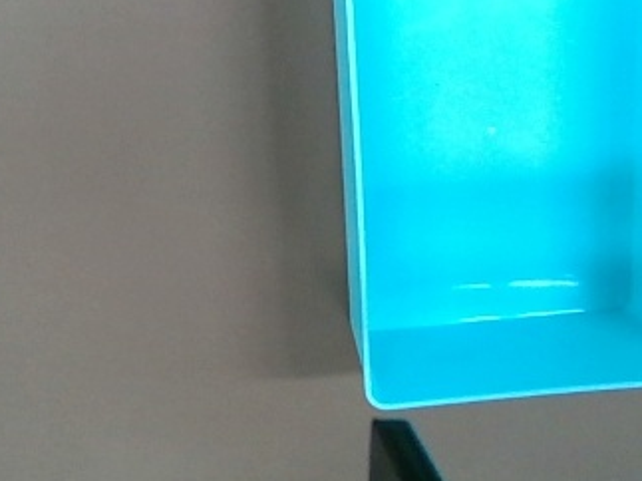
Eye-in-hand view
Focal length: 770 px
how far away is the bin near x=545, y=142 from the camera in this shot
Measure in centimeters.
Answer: around 59.9cm
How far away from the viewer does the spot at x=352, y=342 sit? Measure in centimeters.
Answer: around 62.8cm
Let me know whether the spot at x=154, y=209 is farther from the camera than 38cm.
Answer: yes
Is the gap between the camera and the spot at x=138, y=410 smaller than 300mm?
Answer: no
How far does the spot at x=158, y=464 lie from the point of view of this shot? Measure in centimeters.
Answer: around 63.4cm
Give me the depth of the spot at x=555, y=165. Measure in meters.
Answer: around 0.606m
